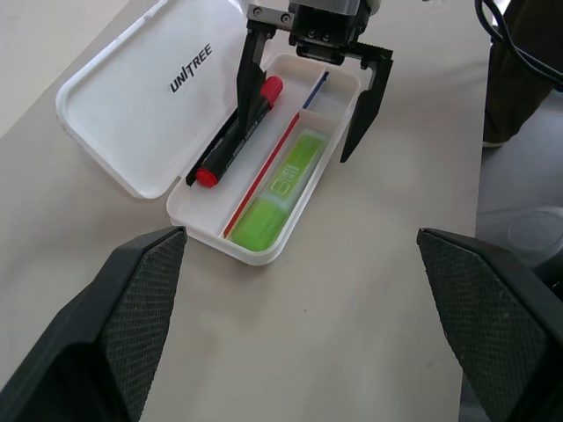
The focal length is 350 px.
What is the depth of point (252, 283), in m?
0.261
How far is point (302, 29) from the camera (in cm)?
22.5
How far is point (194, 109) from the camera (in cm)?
27.7
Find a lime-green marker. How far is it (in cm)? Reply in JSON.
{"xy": [257, 230], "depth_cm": 26.0}
